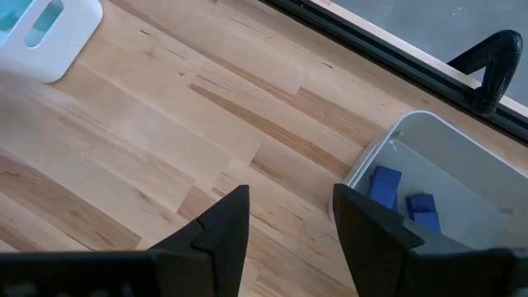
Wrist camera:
Would the gripper still be short of the blue-purple block at (385, 176) after advancing 340 millimetres in the direction it points? Answer yes or no.
Answer:
no
How far do the fingertips need to slide left or right to match up with the blue-purple block at (385, 176)? No need to be exact.
Answer:
Close to 113 millimetres right.
